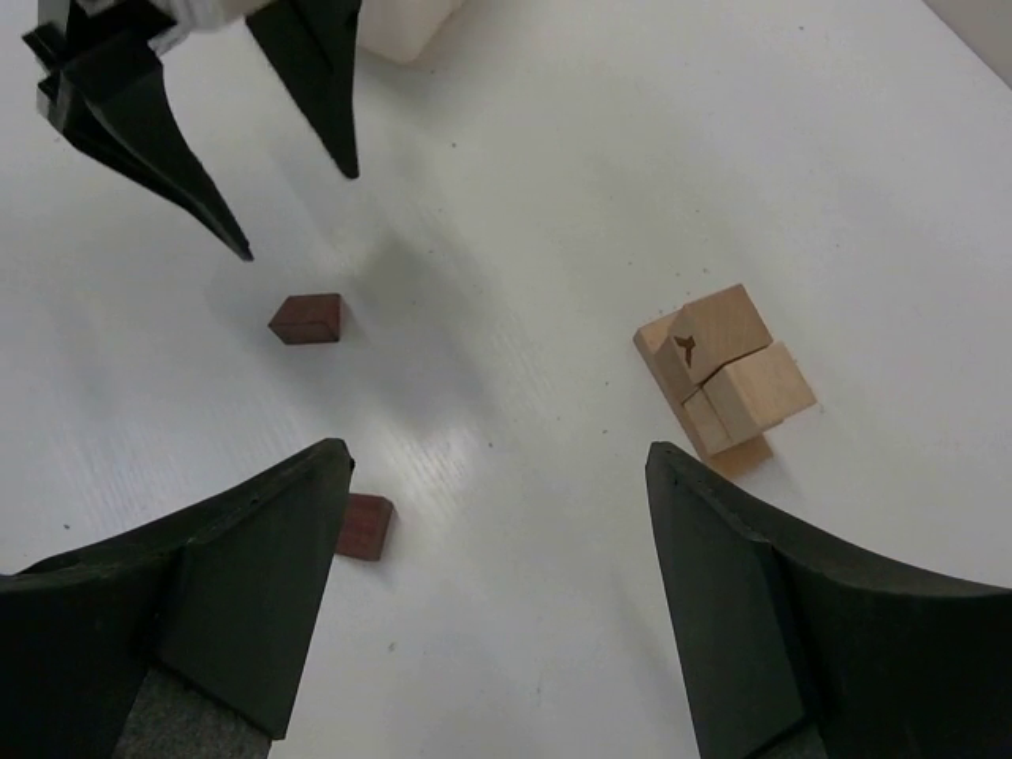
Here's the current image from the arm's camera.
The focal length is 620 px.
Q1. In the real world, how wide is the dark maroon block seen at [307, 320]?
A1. 3.4 cm.

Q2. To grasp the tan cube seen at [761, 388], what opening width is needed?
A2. 3.8 cm.

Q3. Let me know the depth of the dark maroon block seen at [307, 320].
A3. 32.2 cm.

